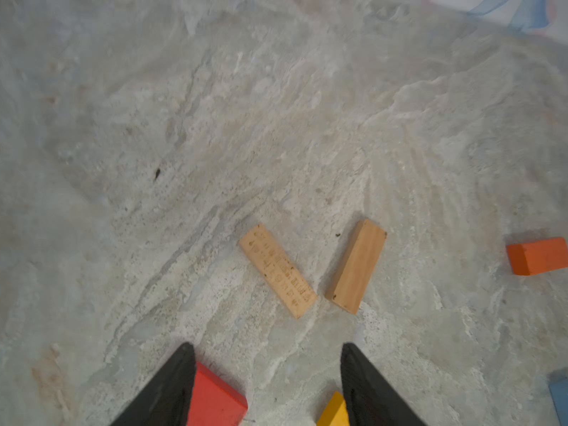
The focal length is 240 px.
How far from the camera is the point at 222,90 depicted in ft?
0.73

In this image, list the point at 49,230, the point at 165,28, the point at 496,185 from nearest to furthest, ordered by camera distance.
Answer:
the point at 49,230 < the point at 165,28 < the point at 496,185

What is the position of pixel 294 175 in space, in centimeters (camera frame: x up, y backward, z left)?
(3.3, -22.4, -0.9)

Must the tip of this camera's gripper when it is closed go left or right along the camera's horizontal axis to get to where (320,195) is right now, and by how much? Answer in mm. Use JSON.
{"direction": "right", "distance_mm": 39}

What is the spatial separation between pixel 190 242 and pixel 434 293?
23.1 centimetres

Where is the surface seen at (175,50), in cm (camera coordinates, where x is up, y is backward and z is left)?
(14.1, -21.8, 10.2)

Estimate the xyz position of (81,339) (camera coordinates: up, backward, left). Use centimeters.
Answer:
(-8.5, -15.9, 14.4)

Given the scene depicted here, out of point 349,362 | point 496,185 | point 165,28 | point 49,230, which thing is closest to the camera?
point 349,362

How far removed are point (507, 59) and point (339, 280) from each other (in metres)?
0.36

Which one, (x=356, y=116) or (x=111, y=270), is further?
(x=356, y=116)

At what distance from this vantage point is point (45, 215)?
6.58 inches

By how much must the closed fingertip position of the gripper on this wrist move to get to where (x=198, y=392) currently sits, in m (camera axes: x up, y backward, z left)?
(-0.064, -0.065, 0.053)

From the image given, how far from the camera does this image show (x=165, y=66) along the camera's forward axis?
0.699ft

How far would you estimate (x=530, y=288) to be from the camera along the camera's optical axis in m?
0.27

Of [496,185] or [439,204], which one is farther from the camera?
[496,185]

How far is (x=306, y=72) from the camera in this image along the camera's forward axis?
250mm

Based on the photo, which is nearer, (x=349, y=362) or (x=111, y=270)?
(x=349, y=362)

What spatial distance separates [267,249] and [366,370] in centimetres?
12.1

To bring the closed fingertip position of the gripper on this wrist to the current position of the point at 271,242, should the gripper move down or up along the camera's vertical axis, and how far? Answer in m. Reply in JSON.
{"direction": "up", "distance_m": 0.029}

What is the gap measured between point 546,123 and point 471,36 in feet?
0.46

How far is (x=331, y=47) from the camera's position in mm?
264

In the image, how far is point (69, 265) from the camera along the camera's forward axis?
0.17m

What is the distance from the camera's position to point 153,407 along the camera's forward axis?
60 millimetres

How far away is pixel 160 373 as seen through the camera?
0.239 feet

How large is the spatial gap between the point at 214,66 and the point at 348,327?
0.838 ft

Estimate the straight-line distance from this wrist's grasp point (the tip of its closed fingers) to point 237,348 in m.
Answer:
0.11

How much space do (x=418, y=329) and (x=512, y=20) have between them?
1.364 feet
